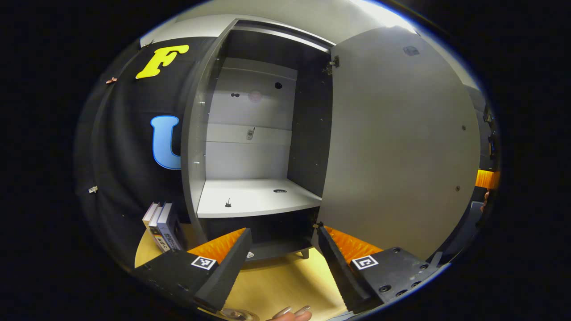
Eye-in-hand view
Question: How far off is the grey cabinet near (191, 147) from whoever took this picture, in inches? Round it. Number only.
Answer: 10

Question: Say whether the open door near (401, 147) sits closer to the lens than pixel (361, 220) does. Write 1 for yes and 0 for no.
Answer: 1

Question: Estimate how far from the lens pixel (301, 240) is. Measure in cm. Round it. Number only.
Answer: 46

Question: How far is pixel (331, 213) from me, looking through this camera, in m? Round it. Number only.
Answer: 0.37

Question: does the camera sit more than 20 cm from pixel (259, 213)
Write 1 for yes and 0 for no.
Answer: 1

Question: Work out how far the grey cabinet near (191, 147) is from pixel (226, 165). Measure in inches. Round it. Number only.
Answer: 12

